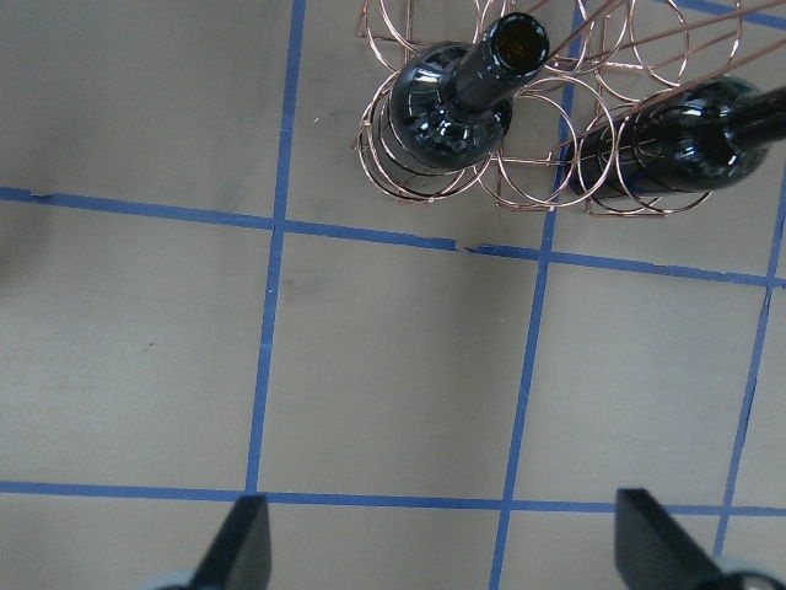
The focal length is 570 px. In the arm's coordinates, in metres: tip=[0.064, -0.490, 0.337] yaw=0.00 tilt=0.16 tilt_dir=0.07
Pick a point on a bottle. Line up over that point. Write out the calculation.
Bottle: at (443, 119)
Spot straight below the gripper: (349, 331)
Error right in the image: about 0.040 m
Error up in the image: about 0.141 m
Image right, in the arm's axes = (cos(yaw), sin(yaw)) = (cos(0.00), sin(0.00)) = (1.000, 0.000)
Image up, in the arm's axes = (-sin(yaw), cos(yaw)) = (0.000, 1.000)
Move = error right * image right + error up * image up = 0.040 * (1.000, 0.000) + 0.141 * (0.000, 1.000) = (0.040, 0.141) m
Target = tip + move = (0.064, -0.490) + (0.040, 0.141) = (0.104, -0.349) m
Length of the move = sqrt(0.040^2 + 0.141^2) = 0.147 m
Lined up to begin with (within 0.02 m)? 0.147 >= 0.02, so no
